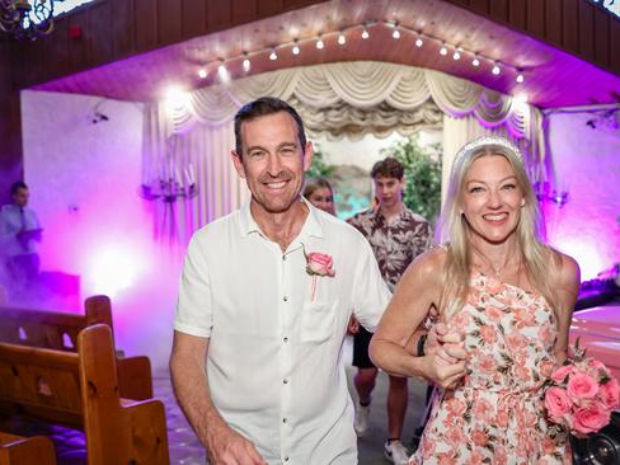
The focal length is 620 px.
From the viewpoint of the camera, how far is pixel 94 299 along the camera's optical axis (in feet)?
11.5

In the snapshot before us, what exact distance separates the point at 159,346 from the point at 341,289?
21.3 feet

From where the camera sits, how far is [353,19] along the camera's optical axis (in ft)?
25.3

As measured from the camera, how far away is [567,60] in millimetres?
8387

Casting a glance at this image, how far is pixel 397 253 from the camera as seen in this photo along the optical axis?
177 inches

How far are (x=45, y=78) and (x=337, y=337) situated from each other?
7.85 meters

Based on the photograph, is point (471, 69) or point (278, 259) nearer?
point (278, 259)

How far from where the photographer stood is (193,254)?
2037 millimetres

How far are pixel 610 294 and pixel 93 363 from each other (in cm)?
987

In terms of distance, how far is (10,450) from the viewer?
2405 millimetres

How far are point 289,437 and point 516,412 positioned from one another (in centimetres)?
78

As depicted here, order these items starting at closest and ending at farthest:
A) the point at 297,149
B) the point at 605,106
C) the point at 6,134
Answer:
the point at 297,149
the point at 6,134
the point at 605,106

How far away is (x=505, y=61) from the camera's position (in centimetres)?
879

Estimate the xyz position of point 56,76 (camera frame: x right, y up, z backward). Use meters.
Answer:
(-3.39, 2.09, -8.44)

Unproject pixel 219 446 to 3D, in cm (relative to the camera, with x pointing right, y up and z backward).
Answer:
(-24, -57, -167)

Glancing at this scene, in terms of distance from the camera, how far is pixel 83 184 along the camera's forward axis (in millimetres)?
9500

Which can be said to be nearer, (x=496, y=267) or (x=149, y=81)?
(x=496, y=267)

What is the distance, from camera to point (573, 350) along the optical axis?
2058 millimetres

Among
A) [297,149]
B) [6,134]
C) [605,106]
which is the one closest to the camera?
[297,149]

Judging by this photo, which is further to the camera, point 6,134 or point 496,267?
point 6,134

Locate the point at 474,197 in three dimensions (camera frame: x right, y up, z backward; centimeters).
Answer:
(57, 12, -214)

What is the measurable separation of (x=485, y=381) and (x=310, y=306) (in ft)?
2.23

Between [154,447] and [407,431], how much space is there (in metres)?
2.55
